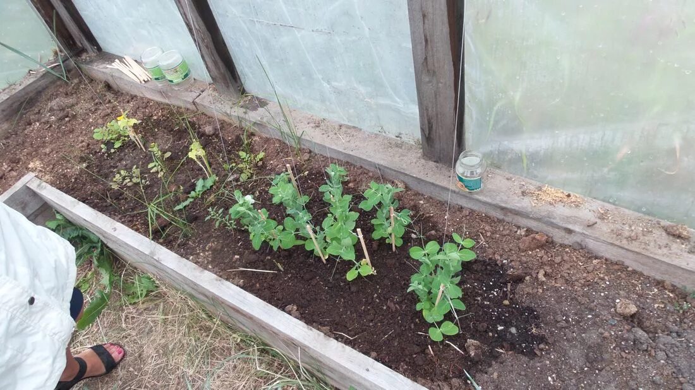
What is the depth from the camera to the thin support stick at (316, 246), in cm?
169.9
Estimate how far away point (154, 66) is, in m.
2.69
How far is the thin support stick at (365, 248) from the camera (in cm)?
160.0
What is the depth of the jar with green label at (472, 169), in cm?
173.9
